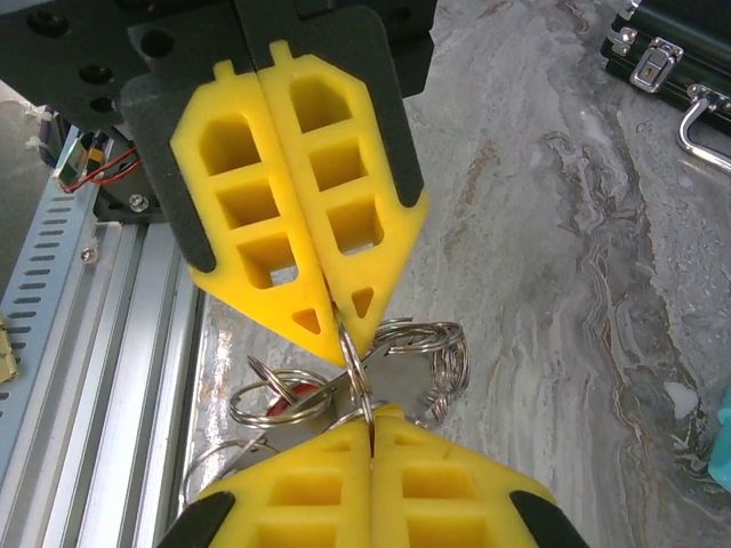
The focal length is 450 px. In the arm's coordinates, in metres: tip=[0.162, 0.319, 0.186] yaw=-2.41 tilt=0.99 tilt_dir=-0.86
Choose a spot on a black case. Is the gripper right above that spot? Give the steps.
Black case: at (666, 46)
Going straight down, the gripper lands at: (365, 506)
Gap right in the picture: about 0.244 m
Gap up in the picture: about 0.318 m
Picture right, in the arm's axes = (cos(yaw), sin(yaw)) = (cos(-2.41), sin(-2.41)) = (-0.744, -0.668)
Picture up, in the arm's axes = (-sin(yaw), cos(yaw)) = (0.668, -0.744)
Move = gap right * picture right + gap up * picture up = 0.244 * (-0.744, -0.668) + 0.318 * (0.668, -0.744) = (0.031, -0.400) m
Goal = tip + move = (0.162, 0.319) + (0.031, -0.400) = (0.193, -0.081) m
Distance to move = sqrt(0.031^2 + (-0.400)^2) = 0.401 m
Lined up (within 0.02 m)? 0.401 >= 0.02, so no
